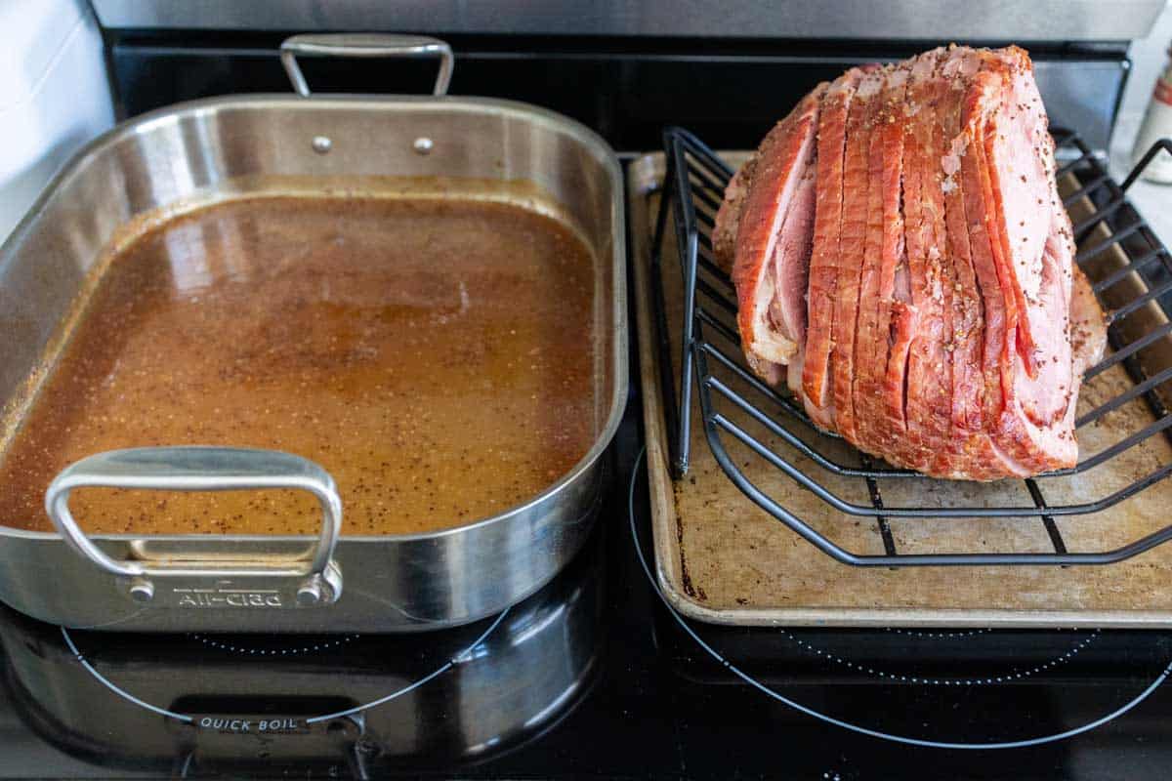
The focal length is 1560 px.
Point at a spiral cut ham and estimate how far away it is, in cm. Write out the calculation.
Location: (916, 267)
Edges: (854, 70), (986, 477)
Size in the image = √((986 − 854)² + (477 − 70)²) = 428 px
Real size ≈ 20.0 cm
Depth = focal length × real size ÷ size in the image = 1560 × 20.0 ÷ 428 = 72.9 cm
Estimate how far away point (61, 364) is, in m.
0.854
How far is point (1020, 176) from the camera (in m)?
0.738
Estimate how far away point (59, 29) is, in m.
0.901
